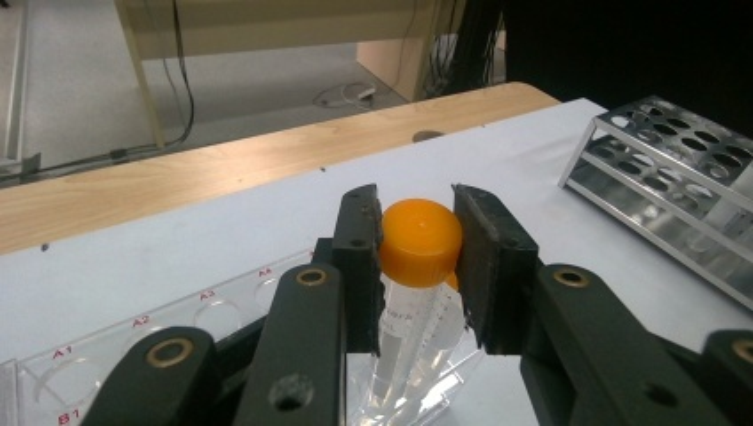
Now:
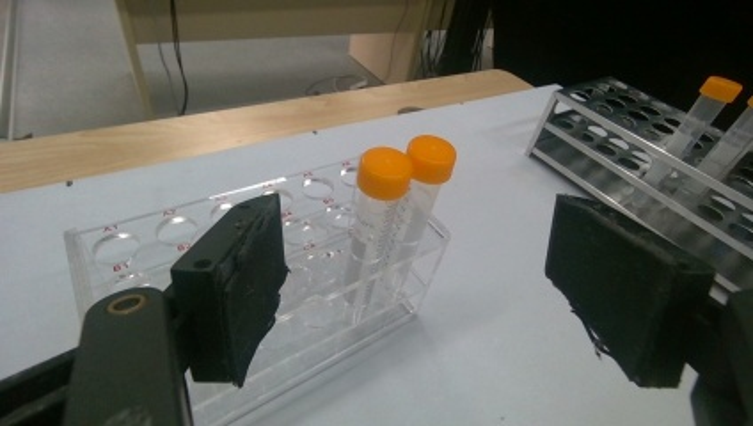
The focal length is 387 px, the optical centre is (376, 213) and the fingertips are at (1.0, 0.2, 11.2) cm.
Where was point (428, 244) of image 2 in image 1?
[467, 349]
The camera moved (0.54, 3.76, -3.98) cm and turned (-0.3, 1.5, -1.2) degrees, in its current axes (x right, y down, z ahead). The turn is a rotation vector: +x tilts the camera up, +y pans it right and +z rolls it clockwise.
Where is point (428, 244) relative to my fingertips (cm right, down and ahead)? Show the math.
In image 1: (467, 349)
Lens distortion: small
Without the rotation = (467, 349) rotated by (0.3, -1.5, 1.2) degrees = (453, 348)
Shift in y = 348 − 244 = 104 px
Pixels from centre = 348 − 213 = 135 px
Depth = (focal length × move down − pixels from centre × move ahead) ÷ shift = (387 × 3.76 − 135 × (-3.98)) ÷ 104 = (1455.12 − (-537.3)) ÷ 104 = 1992.42 ÷ 104 = 19.2 cm
Right of the camera = (x − centre x) × depth ÷ focal length = (428 − 376) × 19.2 ÷ 387 = 2.6 cm
Down from the camera = (y − centre y) × depth ÷ focal length = (244 − 213) × 19.2 ÷ 387 = 1.5 cm
From the fingertips = (right, down, depth) − fingertips = (2.6, 1.5, 19.2) − (1.0, 0.2, 11.2) = (1.6, 1.3, 8.0) cm
Between the fingers? no
